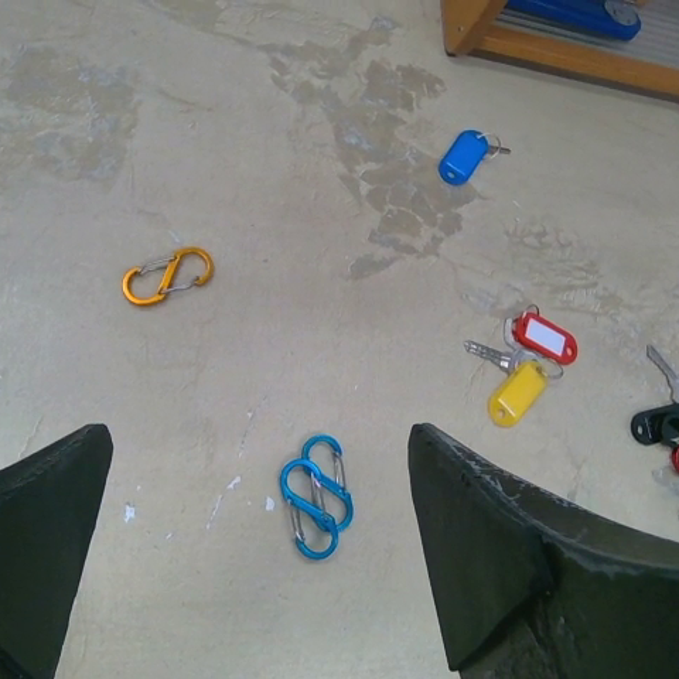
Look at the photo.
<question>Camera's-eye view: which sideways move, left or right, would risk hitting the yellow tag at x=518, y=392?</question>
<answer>right</answer>
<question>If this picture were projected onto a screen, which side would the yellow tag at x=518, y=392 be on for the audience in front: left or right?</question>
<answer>right</answer>
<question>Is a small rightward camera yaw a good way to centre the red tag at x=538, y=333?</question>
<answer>yes</answer>
